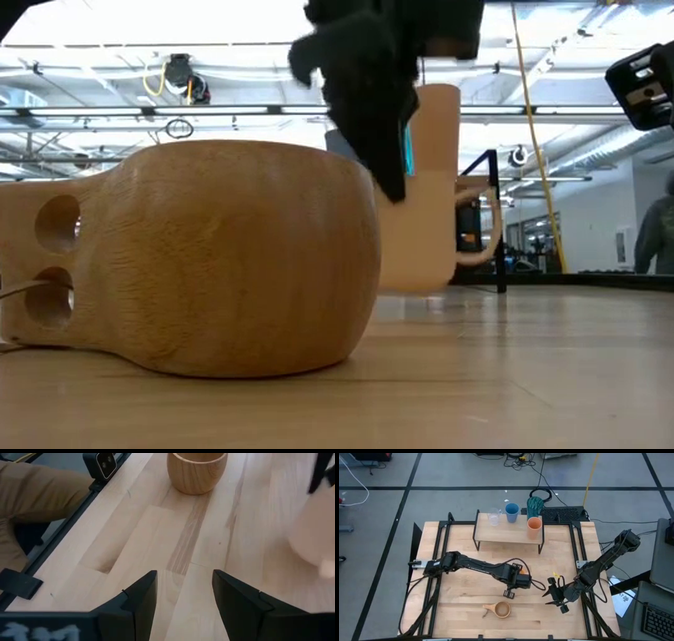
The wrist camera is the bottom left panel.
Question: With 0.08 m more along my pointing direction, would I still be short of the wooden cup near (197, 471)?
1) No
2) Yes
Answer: 2) Yes

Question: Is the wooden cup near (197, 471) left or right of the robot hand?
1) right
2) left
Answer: 1) right

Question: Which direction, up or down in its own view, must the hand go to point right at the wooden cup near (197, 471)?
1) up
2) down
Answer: 1) up

